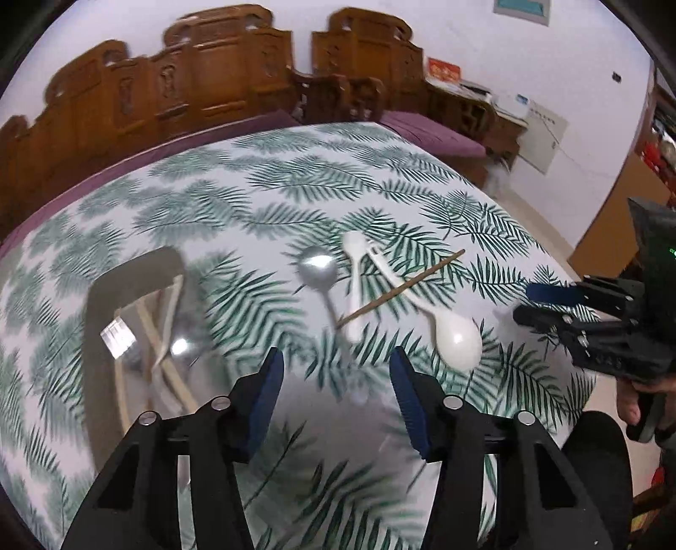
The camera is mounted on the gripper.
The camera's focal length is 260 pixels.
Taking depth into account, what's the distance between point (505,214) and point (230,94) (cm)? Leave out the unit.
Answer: 119.9
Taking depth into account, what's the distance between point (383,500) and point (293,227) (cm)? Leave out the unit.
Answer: 30.8
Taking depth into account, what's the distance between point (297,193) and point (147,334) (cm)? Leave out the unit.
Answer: 28.3
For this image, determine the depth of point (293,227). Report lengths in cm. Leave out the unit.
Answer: 32.1
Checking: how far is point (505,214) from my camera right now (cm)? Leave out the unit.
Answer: 40.4
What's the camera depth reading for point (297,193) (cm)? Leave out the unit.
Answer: 37.2
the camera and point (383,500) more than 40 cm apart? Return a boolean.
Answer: False
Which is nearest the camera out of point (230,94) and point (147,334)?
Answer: point (147,334)
